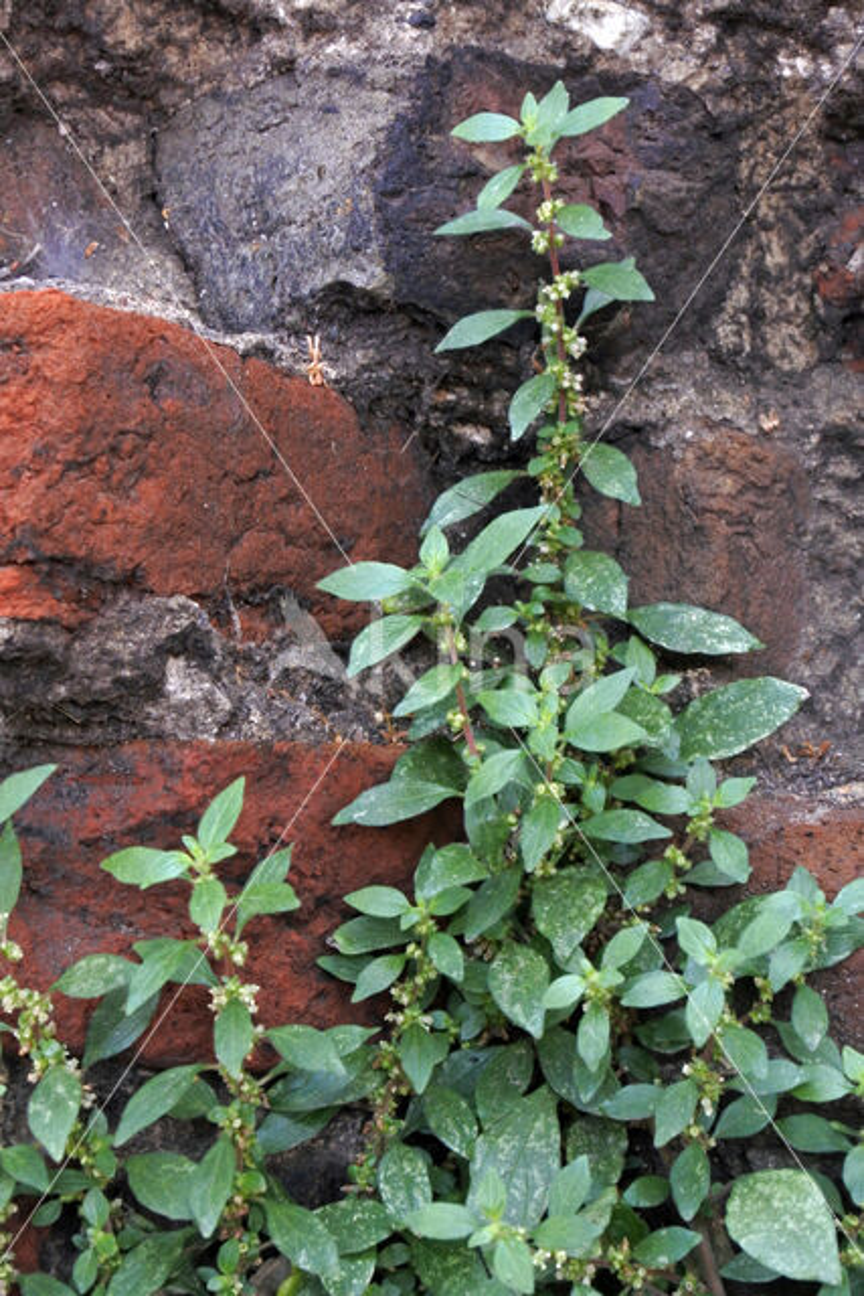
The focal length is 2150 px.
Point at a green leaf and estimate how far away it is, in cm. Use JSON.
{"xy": [693, 628], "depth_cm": 94.5}
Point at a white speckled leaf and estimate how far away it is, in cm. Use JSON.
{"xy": [521, 1157], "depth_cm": 85.3}
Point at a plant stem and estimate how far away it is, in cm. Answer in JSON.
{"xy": [559, 304], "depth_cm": 93.7}
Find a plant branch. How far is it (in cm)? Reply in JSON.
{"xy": [462, 695], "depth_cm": 87.6}
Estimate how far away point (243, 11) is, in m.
0.977
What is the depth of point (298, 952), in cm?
89.0
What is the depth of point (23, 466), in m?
0.861
